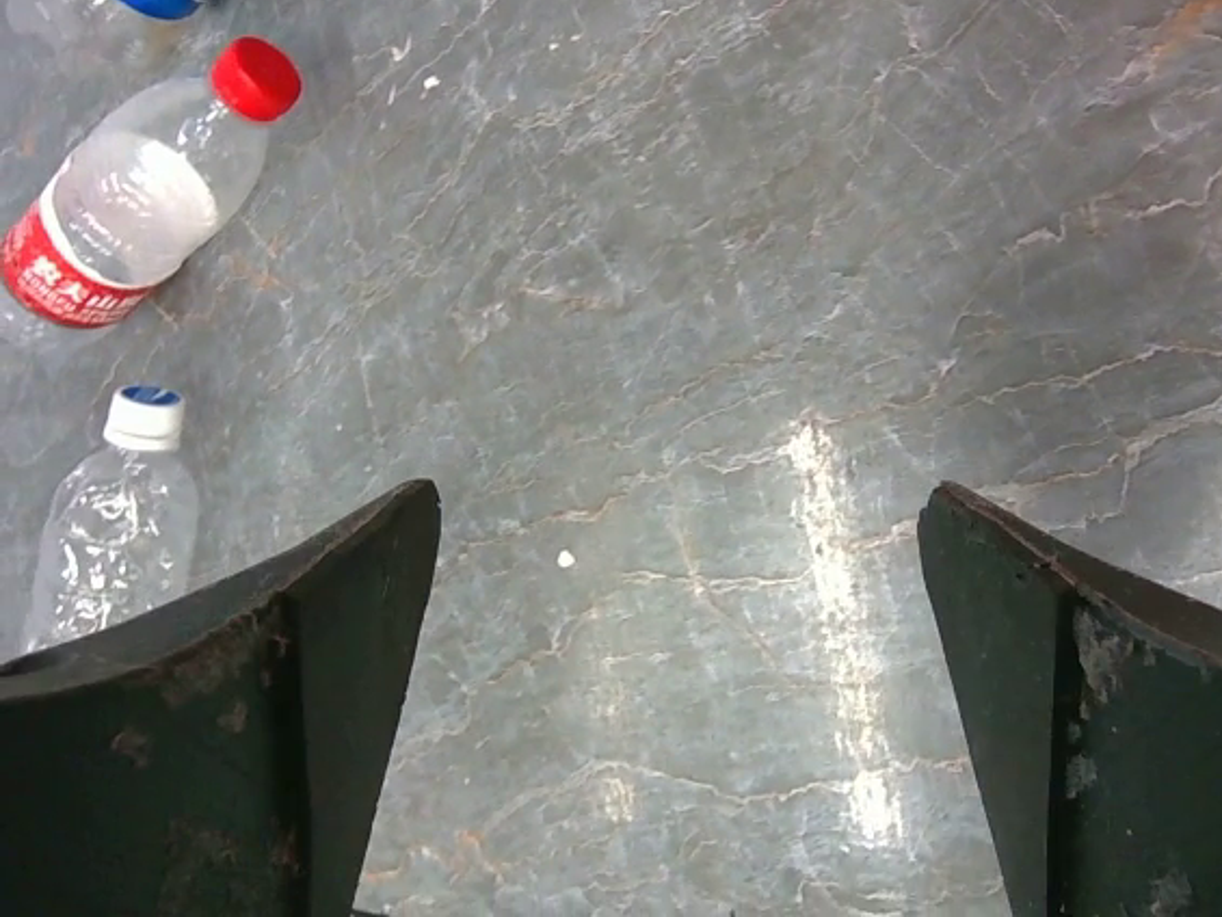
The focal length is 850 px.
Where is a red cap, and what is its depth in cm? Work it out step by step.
Pixel: (256, 83)
Endpoints: (229, 106), (283, 52)
Size in pixels = √((283 − 229)² + (106 − 52)²) = 76 px
Real size ≈ 3.3 cm
Distance from the camera = focal length × real size ÷ size in pixels = 850 × 3.3 ÷ 76 = 36.9 cm
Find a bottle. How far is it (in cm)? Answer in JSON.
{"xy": [122, 515], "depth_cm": 41.1}
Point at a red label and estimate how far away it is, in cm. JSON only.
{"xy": [46, 280], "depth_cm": 40.0}
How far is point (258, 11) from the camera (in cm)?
40.6
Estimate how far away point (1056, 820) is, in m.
0.097
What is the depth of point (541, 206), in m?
0.322
